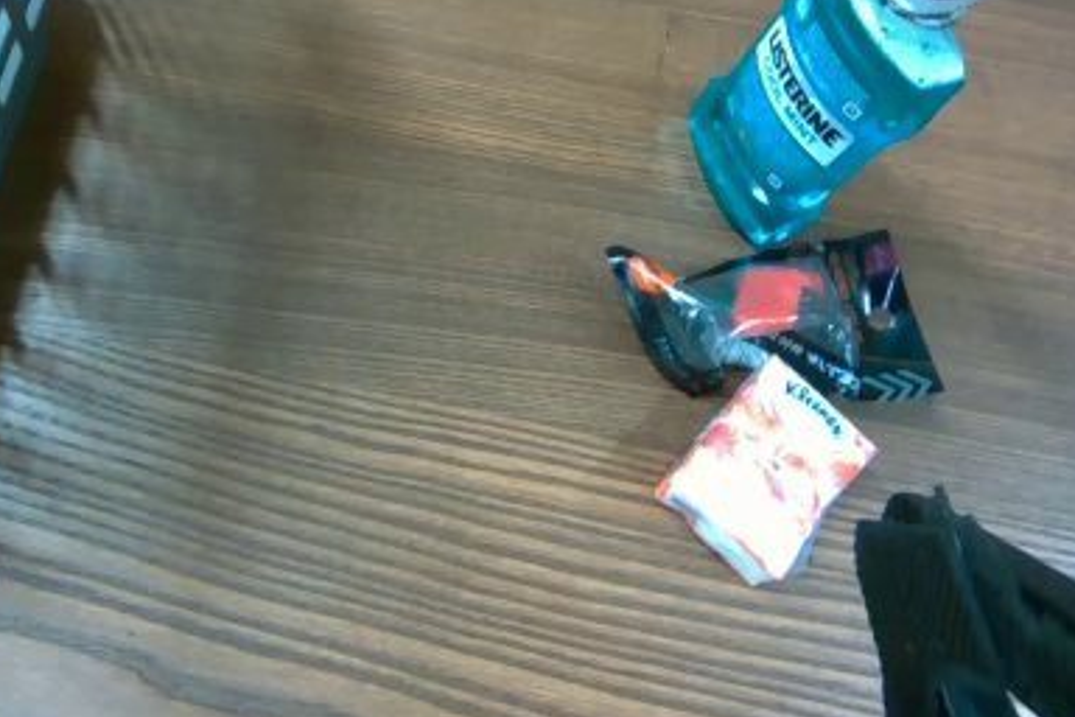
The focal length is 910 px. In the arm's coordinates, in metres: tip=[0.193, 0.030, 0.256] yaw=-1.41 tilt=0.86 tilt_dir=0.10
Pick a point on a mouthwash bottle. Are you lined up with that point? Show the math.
Mouthwash bottle: at (849, 71)
Going straight down, the gripper lands at: (365, 593)
Offset right in the picture: about 0.162 m
Offset up in the picture: about 0.167 m
Picture right, in the arm's axes = (cos(yaw), sin(yaw)) = (cos(-1.41), sin(-1.41)) = (0.160, -0.987)
Picture up, in the arm's axes = (-sin(yaw), cos(yaw)) = (0.987, 0.160)
Move = offset right * picture right + offset up * picture up = 0.162 * (0.160, -0.987) + 0.167 * (0.987, 0.160) = (0.191, -0.133) m
New position = tip + move = (0.193, 0.030) + (0.191, -0.133) = (0.384, -0.103) m
Length of the move = sqrt(0.191^2 + (-0.133)^2) = 0.233 m
Lined up (within 0.02 m)? 0.233 >= 0.02, so no
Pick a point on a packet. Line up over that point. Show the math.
Packet: at (804, 303)
Going straight down, the gripper lands at: (365, 593)
Offset right in the picture: about 0.181 m
Offset up in the picture: about 0.114 m
Picture right, in the arm's axes = (cos(yaw), sin(yaw)) = (cos(-1.41), sin(-1.41)) = (0.160, -0.987)
Picture up, in the arm's axes = (-sin(yaw), cos(yaw)) = (0.987, 0.160)
Move = offset right * picture right + offset up * picture up = 0.181 * (0.160, -0.987) + 0.114 * (0.987, 0.160) = (0.141, -0.160) m
New position = tip + move = (0.193, 0.030) + (0.141, -0.160) = (0.334, -0.130) m
Length of the move = sqrt(0.141^2 + (-0.160)^2) = 0.213 m
Lined up before the move (within 0.02 m)? 0.213 >= 0.02, so no
